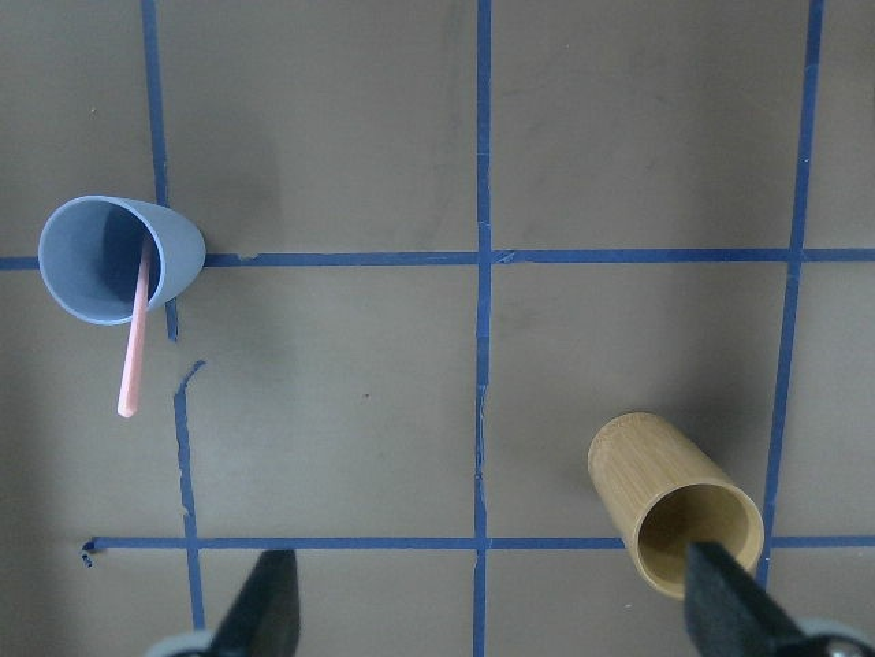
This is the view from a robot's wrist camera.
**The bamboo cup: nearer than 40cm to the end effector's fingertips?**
Yes.

